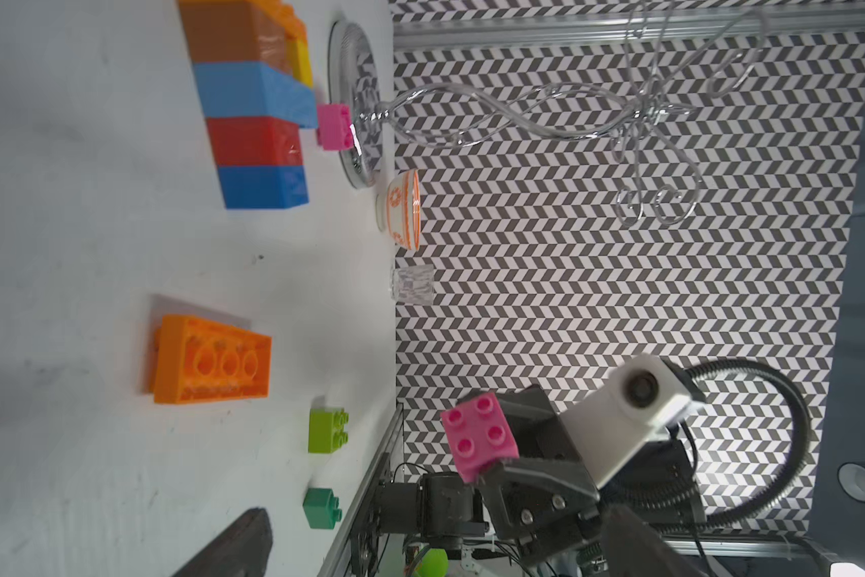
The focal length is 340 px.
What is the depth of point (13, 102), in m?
0.090
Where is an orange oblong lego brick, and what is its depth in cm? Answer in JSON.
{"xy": [212, 359], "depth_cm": 15.0}
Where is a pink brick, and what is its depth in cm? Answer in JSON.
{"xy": [476, 424], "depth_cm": 17.2}
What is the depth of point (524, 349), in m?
0.753
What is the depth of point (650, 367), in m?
0.201
